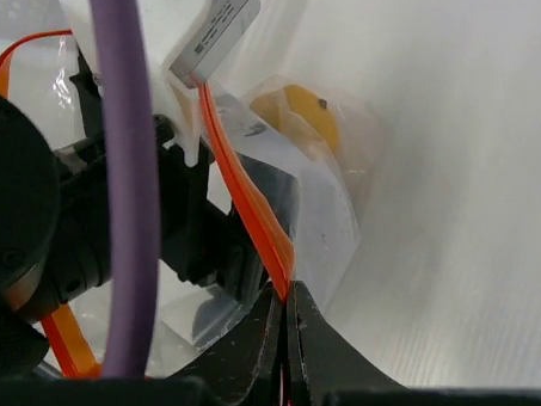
Tell me the distance between the camera and the orange-red strip at (249, 214). (in centimeters)
13.5
Tell me the distance between the camera and pixel (130, 318). (in centimeters)
7.1
Tell me the distance between the camera and pixel (257, 231). (in centimeters)
13.3
Tell me the distance between the camera and pixel (468, 213). (in centimeters)
28.5
Tell me the distance between the camera and pixel (19, 84). (in centimeters)
54.2
Tell me the distance between the camera and pixel (319, 355). (in centimeters)
8.7
distance camera pixel (137, 98)
(in centimeters)
7.2
